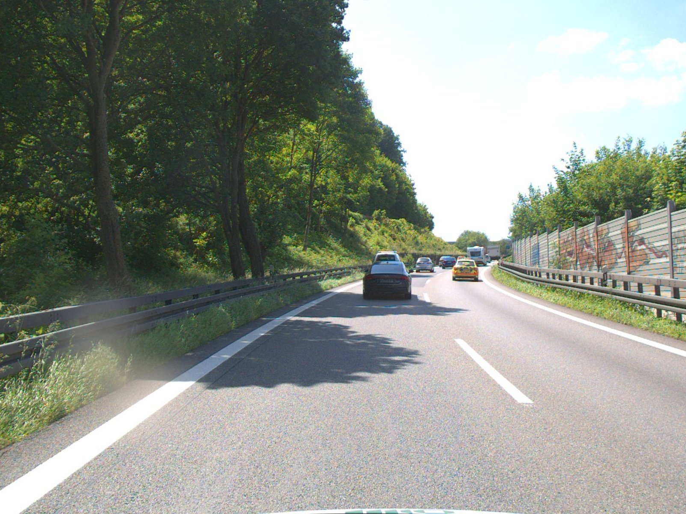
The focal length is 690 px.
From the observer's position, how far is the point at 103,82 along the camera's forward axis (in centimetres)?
1611

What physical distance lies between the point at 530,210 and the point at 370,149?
635 inches

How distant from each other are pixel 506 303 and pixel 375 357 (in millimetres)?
15242

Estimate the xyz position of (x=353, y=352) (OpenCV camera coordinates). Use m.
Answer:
(0.18, 1.51, 11.43)

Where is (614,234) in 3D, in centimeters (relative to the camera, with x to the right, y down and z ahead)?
(1040, -83, 2624)

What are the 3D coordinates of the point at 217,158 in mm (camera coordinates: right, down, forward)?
(-6046, -4549, 33539)

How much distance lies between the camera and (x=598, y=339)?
553 inches

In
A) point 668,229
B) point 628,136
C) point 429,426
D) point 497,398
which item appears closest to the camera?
point 429,426

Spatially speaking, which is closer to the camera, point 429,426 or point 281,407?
point 429,426

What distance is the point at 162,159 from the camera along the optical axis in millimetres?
28436

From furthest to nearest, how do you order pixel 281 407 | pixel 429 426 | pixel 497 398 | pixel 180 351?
pixel 180 351, pixel 497 398, pixel 281 407, pixel 429 426

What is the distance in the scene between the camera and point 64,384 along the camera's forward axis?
281 inches

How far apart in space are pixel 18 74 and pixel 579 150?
33.3 meters

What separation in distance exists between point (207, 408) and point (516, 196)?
6156cm

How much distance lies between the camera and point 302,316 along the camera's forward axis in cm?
1823

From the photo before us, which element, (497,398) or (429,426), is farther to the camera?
(497,398)

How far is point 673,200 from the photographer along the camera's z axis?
24.0 meters

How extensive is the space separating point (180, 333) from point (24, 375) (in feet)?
14.1

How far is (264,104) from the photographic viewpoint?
31.9 metres

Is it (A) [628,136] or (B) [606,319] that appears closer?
(B) [606,319]

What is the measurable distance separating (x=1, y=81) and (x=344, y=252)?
57329 millimetres

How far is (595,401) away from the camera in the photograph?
7.66m

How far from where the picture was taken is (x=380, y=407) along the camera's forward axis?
713 centimetres
